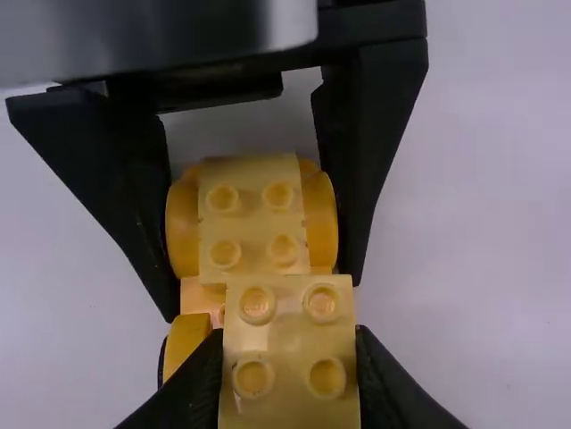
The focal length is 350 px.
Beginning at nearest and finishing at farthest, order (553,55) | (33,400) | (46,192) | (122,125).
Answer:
(122,125) < (33,400) < (46,192) < (553,55)

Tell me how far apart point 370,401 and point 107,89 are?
99 millimetres

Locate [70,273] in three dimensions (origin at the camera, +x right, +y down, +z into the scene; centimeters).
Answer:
(-8.4, 2.1, 13.4)

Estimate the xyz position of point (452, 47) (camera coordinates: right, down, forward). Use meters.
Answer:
(0.085, -0.087, 0.178)

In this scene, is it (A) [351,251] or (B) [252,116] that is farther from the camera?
(B) [252,116]

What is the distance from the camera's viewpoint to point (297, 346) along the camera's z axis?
7.9cm

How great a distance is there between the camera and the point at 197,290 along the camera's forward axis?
0.351 ft

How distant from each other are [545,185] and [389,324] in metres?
0.095

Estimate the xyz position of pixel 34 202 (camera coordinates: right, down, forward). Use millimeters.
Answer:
(-105, -7, 144)

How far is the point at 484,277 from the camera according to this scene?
138mm

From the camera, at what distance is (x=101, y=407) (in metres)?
0.119

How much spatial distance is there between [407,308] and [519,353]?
44 millimetres

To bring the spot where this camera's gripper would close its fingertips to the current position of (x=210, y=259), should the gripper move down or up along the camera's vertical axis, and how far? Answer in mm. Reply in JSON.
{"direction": "up", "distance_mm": 24}

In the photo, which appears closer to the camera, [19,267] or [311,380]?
[311,380]

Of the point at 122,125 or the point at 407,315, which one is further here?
the point at 407,315

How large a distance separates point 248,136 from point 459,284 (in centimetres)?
10.8

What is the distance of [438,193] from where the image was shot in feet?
0.490

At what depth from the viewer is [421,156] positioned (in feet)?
0.509

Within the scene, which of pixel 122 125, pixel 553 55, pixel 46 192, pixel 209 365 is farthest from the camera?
pixel 553 55

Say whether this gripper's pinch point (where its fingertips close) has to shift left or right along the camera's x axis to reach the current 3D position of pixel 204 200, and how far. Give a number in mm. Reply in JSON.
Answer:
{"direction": "left", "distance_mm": 24}

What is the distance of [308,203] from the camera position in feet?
0.354

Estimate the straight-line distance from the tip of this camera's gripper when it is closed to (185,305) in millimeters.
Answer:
35

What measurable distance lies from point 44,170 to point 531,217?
0.685 ft

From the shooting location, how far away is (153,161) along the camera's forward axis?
0.114 meters

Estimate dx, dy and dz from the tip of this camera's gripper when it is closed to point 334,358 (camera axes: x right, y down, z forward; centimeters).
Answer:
(1.0, -0.4, -1.7)

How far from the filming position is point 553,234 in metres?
0.144

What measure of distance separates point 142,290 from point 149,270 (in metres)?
0.033
